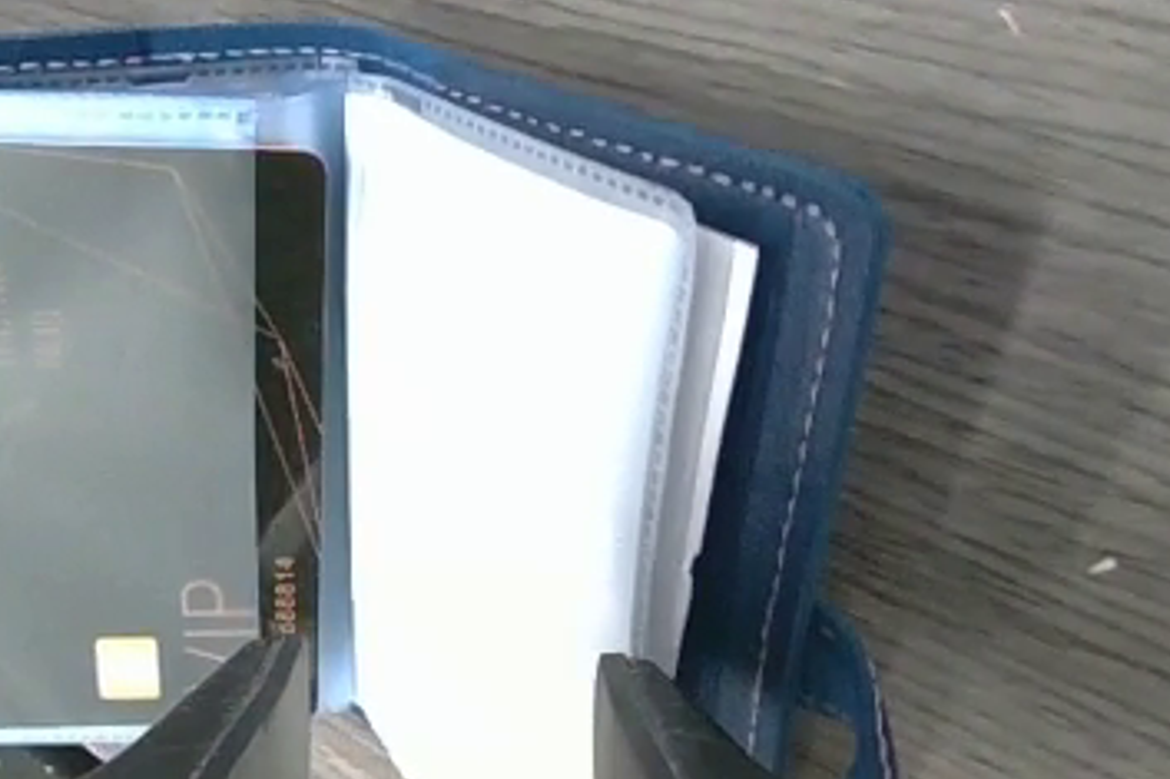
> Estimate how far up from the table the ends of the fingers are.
approximately 4.8 cm
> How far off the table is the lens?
approximately 16.2 cm
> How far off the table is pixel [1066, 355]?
approximately 0.0 cm
